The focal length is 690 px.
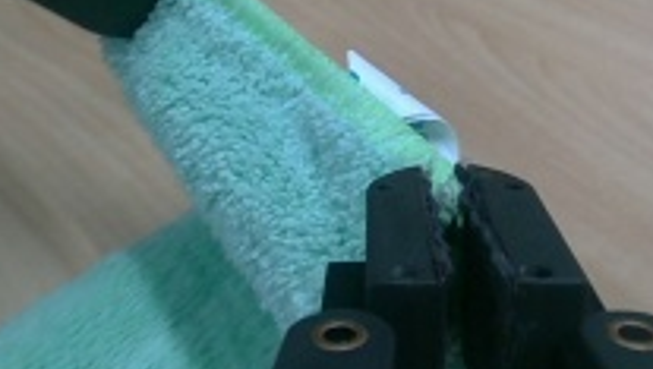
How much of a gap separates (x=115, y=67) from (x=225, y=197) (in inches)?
2.37

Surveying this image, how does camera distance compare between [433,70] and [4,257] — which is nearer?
[4,257]

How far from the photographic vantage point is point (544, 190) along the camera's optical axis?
213mm

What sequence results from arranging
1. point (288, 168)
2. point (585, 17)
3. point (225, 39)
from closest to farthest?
point (288, 168)
point (225, 39)
point (585, 17)

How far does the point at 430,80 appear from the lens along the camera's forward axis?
0.261 metres

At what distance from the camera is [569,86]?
0.247m

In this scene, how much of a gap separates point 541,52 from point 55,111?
192mm

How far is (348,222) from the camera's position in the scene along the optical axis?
0.102 m

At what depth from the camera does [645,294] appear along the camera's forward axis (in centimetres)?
18.1

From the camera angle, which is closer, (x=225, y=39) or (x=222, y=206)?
(x=222, y=206)

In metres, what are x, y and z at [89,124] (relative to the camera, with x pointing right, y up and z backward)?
(-0.089, 0.023, -0.270)

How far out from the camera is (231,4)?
0.485ft

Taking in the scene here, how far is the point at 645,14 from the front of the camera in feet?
0.896

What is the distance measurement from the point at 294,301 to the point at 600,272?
12.1cm

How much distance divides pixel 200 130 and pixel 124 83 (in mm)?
39

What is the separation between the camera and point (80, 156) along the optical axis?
25.8 cm

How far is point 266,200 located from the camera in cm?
10.7

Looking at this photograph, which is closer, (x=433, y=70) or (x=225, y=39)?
(x=225, y=39)

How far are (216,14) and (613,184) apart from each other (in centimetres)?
13.6

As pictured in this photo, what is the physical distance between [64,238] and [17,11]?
0.538 feet

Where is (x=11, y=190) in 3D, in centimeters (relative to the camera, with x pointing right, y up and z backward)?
(-10.9, -0.2, -24.9)

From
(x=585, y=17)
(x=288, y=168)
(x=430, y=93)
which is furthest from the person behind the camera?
(x=585, y=17)

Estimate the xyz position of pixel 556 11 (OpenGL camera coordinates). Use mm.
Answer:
(98, 74, -283)
